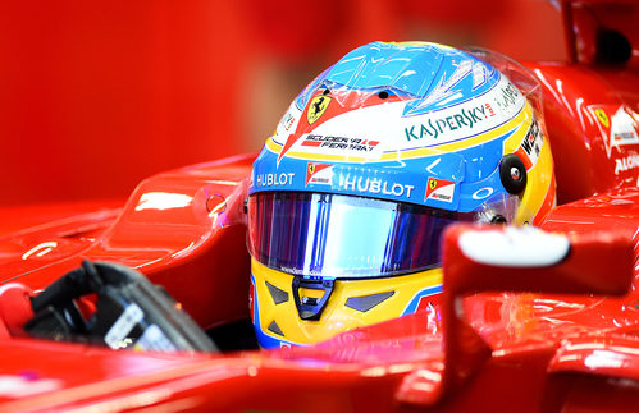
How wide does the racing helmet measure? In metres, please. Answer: 0.23 metres
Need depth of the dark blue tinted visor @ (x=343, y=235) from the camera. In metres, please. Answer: 1.41 metres
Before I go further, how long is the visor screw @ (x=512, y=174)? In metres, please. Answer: 0.04 metres
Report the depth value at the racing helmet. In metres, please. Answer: 1.41 metres
